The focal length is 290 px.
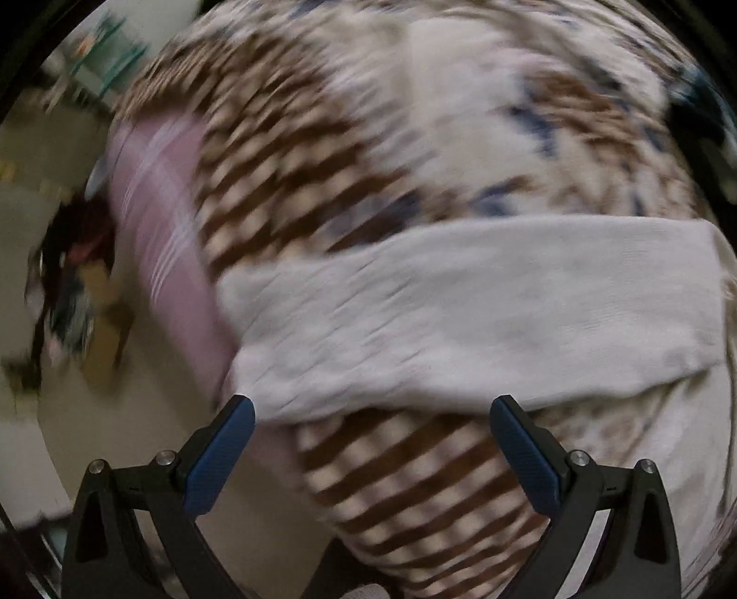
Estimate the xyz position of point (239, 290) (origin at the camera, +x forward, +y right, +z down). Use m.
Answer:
(0.174, -0.085, -0.006)

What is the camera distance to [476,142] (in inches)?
6.50

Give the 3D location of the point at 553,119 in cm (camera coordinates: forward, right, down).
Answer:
(17.0, 15.9, -15.8)

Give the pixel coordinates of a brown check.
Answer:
(284, 150)

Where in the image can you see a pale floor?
[73,416]

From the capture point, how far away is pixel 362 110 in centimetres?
18.0

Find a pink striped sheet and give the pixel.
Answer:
(158, 215)

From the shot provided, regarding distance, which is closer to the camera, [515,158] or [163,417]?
[515,158]

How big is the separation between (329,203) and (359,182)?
24 millimetres

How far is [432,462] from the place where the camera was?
0.14 metres

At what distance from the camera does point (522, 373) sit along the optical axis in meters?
0.13

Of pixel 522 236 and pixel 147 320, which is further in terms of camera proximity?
pixel 147 320

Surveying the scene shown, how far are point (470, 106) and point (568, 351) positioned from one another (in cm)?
18.4

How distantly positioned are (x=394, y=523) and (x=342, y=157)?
0.810ft

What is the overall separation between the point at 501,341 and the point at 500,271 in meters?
0.04

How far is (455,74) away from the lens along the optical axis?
0.18 metres

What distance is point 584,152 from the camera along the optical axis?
6.37 inches

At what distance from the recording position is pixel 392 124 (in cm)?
17.6

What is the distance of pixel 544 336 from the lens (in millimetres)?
133

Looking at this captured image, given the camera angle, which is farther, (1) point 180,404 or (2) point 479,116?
(1) point 180,404
